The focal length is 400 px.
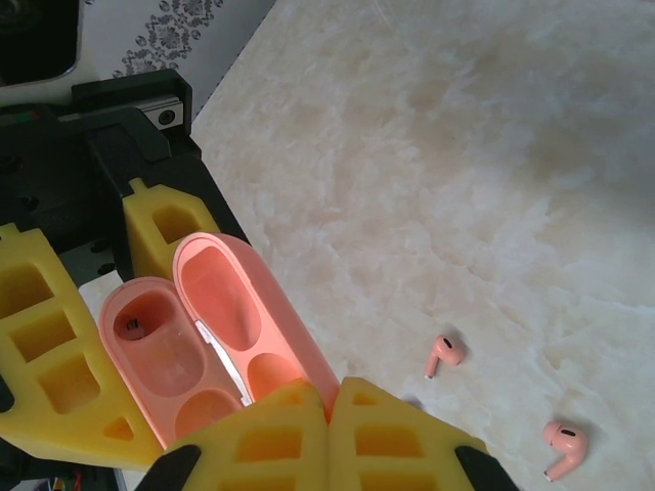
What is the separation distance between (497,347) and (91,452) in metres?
0.245

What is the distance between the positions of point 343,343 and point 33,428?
26.6 cm

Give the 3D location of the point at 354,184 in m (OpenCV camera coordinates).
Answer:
(0.026, -0.062, 0.384)

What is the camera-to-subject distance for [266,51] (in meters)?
0.558

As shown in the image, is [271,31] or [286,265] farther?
[271,31]

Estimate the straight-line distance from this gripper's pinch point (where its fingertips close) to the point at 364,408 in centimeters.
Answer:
1.9

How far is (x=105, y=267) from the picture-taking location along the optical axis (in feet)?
0.457

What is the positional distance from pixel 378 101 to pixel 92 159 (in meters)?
0.339

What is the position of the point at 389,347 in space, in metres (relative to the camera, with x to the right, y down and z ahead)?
(0.047, 0.075, 0.309)

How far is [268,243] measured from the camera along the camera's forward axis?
423 mm

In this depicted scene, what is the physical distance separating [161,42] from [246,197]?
316 millimetres

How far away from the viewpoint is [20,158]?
98mm

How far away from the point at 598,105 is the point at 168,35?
0.574 m

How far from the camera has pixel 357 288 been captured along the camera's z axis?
13.49 inches

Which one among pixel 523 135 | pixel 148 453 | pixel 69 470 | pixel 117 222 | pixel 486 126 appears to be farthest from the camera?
pixel 69 470

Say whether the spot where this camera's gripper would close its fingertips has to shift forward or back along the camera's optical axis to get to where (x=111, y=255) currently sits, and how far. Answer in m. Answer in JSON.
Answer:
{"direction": "forward", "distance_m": 0.043}

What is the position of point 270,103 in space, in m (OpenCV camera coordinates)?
(-0.072, -0.185, 0.508)

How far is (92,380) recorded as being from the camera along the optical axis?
0.297 ft

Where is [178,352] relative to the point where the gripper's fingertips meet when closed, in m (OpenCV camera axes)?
(-0.037, -0.010, 0.005)

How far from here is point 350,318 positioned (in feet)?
1.105

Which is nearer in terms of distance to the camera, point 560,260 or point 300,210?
point 560,260

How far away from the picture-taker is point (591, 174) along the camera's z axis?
0.268 m

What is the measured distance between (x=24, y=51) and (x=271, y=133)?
15.66 inches

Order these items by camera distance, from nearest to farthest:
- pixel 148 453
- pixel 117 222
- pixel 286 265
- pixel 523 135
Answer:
pixel 148 453 < pixel 117 222 < pixel 523 135 < pixel 286 265

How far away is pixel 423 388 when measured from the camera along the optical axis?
0.933 feet

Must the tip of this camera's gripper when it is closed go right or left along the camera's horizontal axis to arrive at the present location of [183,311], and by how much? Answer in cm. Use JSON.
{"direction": "left", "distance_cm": 3.6}

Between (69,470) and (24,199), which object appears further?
(69,470)
